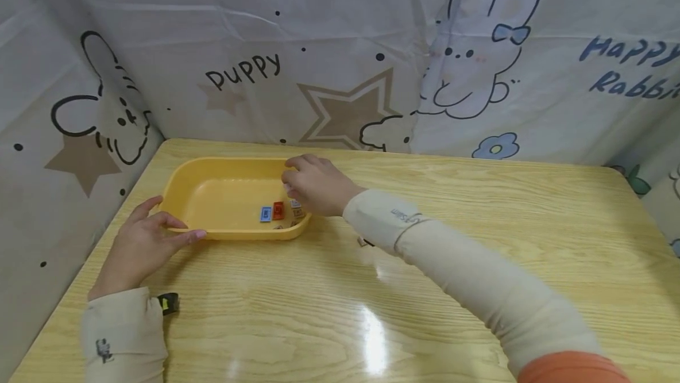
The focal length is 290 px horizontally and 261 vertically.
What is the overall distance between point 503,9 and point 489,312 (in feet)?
1.441

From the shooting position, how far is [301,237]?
0.496 metres

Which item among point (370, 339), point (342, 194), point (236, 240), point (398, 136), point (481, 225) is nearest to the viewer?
point (342, 194)

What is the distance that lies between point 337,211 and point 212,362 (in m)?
0.281

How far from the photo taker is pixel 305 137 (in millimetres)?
606

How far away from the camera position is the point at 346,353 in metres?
0.400

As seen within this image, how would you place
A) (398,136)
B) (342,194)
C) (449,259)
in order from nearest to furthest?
(449,259) < (342,194) < (398,136)

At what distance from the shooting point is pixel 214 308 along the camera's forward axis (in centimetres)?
42.5

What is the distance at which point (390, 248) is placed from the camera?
313 millimetres

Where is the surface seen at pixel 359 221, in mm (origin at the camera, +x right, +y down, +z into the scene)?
(22, 38, 325)

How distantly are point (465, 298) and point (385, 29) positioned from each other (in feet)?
1.319

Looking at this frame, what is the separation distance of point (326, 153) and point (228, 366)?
1.470ft

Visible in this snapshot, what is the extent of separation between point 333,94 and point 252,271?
1.185ft

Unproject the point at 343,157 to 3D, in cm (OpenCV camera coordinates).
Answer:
(0.8, -8.4, 63.1)

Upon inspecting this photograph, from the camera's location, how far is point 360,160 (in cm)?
62.6

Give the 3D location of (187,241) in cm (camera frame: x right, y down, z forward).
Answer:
(-21.6, 7.7, 40.6)

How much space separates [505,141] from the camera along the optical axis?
0.593 m

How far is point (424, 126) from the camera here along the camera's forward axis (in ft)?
1.885

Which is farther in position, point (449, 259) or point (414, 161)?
point (414, 161)

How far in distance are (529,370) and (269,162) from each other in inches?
19.39

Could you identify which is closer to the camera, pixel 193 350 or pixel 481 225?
pixel 193 350

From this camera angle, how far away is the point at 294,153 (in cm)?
64.0
